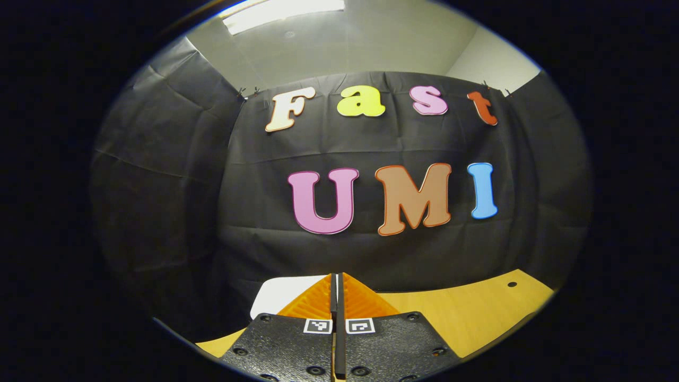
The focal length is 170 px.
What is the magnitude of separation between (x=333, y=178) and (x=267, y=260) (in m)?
0.55

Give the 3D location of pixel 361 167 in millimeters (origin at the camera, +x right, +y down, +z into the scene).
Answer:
(88, -113, 654)

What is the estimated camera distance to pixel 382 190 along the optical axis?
0.63 metres

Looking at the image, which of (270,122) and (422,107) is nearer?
(422,107)

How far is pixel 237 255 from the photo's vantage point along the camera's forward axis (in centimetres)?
69.2

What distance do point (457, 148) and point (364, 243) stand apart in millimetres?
614

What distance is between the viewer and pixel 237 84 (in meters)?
0.85

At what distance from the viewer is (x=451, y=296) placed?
44.3 cm

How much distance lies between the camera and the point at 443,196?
57.9cm

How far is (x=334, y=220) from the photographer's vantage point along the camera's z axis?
660 mm

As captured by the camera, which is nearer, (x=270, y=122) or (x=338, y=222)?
(x=338, y=222)

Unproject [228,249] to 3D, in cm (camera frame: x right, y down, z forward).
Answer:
(-57.2, 33.5, 68.6)

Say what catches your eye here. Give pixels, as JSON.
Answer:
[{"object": "white garbage bin", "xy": [284, 294]}]

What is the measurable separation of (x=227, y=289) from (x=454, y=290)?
1168 millimetres

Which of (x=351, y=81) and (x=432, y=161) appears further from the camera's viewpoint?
(x=351, y=81)

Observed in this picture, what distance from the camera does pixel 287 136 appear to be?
739 mm

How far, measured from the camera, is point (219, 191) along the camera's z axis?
715 millimetres

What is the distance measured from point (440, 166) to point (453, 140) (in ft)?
0.57
